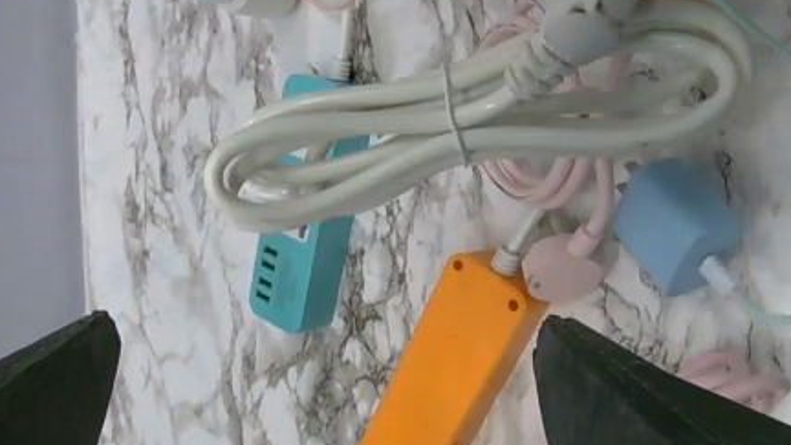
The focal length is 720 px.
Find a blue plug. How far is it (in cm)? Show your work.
Position in the image: (674, 220)
Opposite edges: (632, 175), (706, 259)
Size in pixels = √((706 - 632)² + (259 - 175)²) = 112 px
Actual size ≈ 4.7 cm
Depth = focal length · actual size / size in pixels = 720 · 4.7 / 112 = 30.2 cm
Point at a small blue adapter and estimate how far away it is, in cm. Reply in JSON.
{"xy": [295, 282], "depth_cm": 44.9}
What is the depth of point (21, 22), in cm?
61.4
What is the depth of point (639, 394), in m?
0.100
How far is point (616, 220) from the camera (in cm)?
32.7
